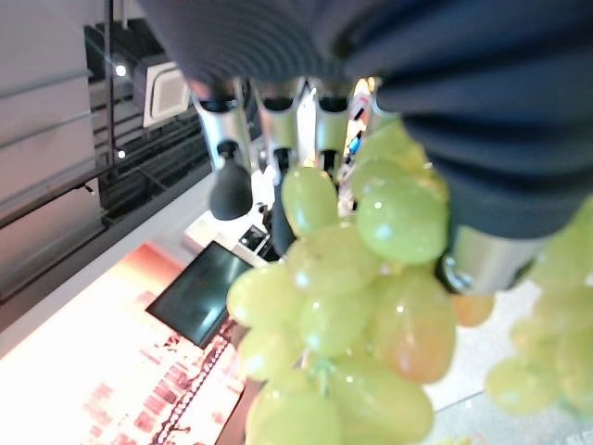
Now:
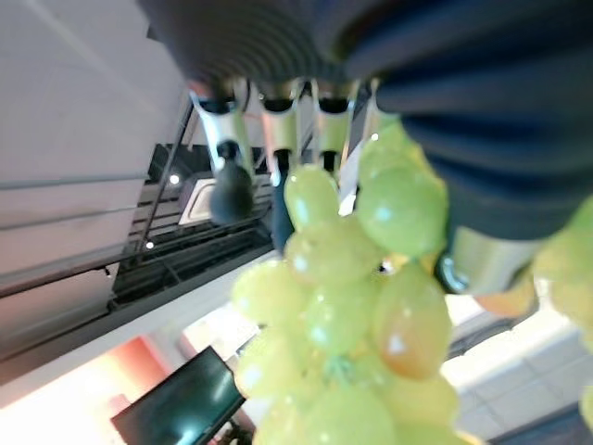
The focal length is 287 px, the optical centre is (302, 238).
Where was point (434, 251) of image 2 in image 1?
moved
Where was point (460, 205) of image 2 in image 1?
on the gripper
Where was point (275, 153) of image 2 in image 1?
on the gripper
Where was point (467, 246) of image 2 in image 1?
on the gripper
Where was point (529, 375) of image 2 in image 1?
hidden
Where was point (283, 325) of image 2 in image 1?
moved
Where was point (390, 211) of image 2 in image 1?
moved
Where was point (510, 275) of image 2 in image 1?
on the gripper
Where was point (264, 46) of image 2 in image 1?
on the gripper
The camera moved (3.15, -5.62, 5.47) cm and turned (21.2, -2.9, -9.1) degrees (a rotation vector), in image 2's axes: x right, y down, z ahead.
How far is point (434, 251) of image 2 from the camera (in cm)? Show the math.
Same point in image 1: it moved, so can't triangulate
Depth ≈ 8.4 cm
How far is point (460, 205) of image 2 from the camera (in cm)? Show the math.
Same point in image 1: it moves with the camera, so can't triangulate
Depth ≈ 6.4 cm
